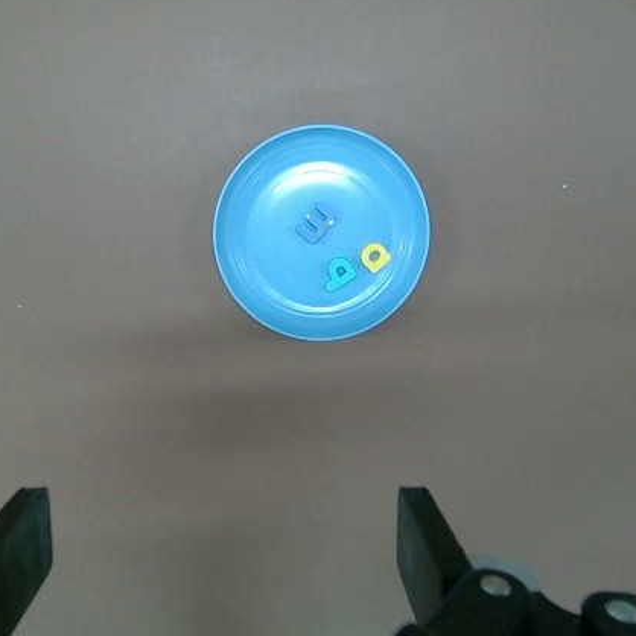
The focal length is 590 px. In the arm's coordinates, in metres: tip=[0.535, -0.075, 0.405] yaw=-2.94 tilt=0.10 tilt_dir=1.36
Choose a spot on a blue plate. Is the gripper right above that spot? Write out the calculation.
Blue plate: pixel (271, 271)
Where the gripper would land: (269, 267)
Offset right in the picture ≈ 0.002 m
Offset up in the picture ≈ -0.004 m
Picture right, in the arm's axes = (cos(yaw), sin(yaw)) = (cos(-2.94), sin(-2.94)) = (-0.980, -0.200)
Picture up, in the arm's axes = (-sin(yaw), cos(yaw)) = (0.200, -0.980)
Move = offset right × picture right + offset up × picture up = 0.002 × (-0.980, -0.200) + (-0.004) × (0.200, -0.980) = (-0.003, 0.004) m
Goal = tip + move = (0.535, -0.075) + (-0.003, 0.004) = (0.532, -0.071) m
Length of the move = √((-0.003)² + 0.004²) = 0.005 m
Lined up (within 0.02 m)? 0.005 < 0.02, so yes
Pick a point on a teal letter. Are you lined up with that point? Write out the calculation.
Teal letter: pixel (343, 271)
Where the gripper would land: (269, 267)
Offset right in the picture ≈ 0.070 m
Offset up in the picture ≈ -0.004 m
Picture right, in the arm's axes = (cos(yaw), sin(yaw)) = (cos(-2.94), sin(-2.94)) = (-0.980, -0.200)
Picture up, in the arm's axes = (-sin(yaw), cos(yaw)) = (0.200, -0.980)
Move = offset right × picture right + offset up × picture up = 0.070 × (-0.980, -0.200) + (-0.004) × (0.200, -0.980) = (-0.069, -0.010) m
Goal = tip + move = (0.535, -0.075) + (-0.069, -0.010) = (0.466, -0.085) m
Length of the move = √((-0.069)² + (-0.010)²) = 0.070 m
Lined up (within 0.02 m)? 0.070 ≥ 0.02, so no
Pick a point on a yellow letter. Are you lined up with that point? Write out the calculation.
Yellow letter: pixel (375, 257)
Where the gripper would land: (269, 267)
Offset right in the picture ≈ 0.100 m
Offset up in the picture ≈ 0.008 m
Picture right, in the arm's axes = (cos(yaw), sin(yaw)) = (cos(-2.94), sin(-2.94)) = (-0.980, -0.200)
Picture up, in the arm's axes = (-sin(yaw), cos(yaw)) = (0.200, -0.980)
Move = offset right × picture right + offset up × picture up = 0.100 × (-0.980, -0.200) + 0.008 × (0.200, -0.980) = (-0.096, -0.028) m
Goal = tip + move = (0.535, -0.075) + (-0.096, -0.028) = (0.439, -0.103) m
Length of the move = √((-0.096)² + (-0.028)²) = 0.100 m
Lined up (within 0.02 m)? 0.100 ≥ 0.02, so no
